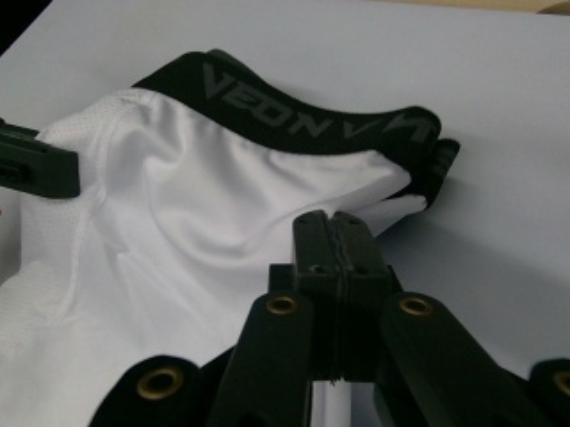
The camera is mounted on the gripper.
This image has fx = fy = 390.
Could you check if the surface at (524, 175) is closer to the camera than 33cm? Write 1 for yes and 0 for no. 1
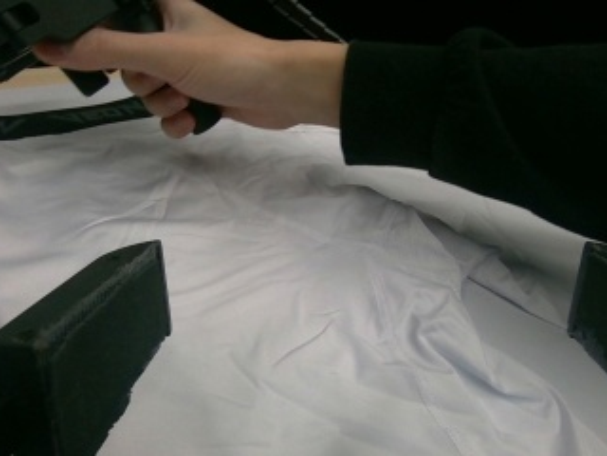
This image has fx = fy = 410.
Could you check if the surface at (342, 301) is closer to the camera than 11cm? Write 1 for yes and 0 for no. 0
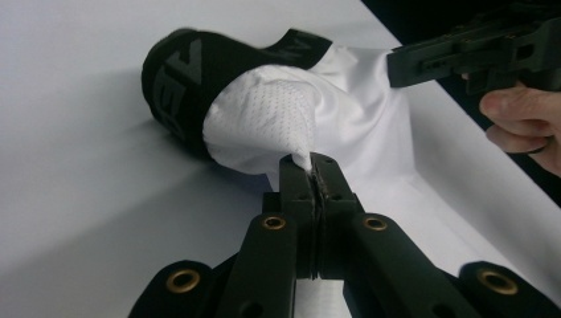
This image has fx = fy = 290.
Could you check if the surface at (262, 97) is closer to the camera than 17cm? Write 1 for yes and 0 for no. 1
